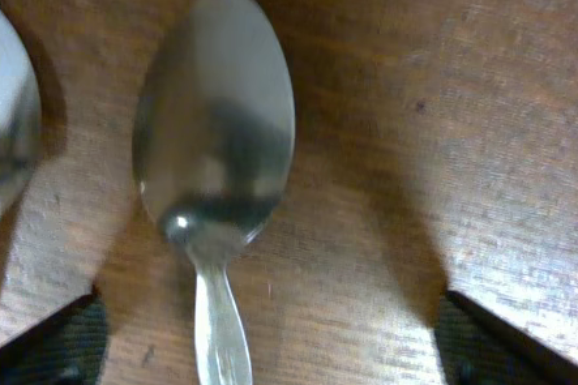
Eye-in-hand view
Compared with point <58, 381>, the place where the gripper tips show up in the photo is higher.
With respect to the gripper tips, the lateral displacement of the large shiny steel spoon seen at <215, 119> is 9 millimetres left.
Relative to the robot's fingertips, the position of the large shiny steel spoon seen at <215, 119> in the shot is higher.
